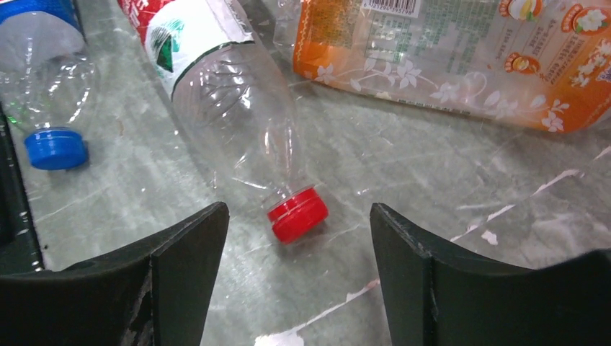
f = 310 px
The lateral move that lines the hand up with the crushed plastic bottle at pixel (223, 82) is 4 cm to the left.
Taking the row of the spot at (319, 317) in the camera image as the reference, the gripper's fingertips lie above it.
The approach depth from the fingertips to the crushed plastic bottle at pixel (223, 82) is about 6 cm.
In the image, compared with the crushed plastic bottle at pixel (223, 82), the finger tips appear lower.
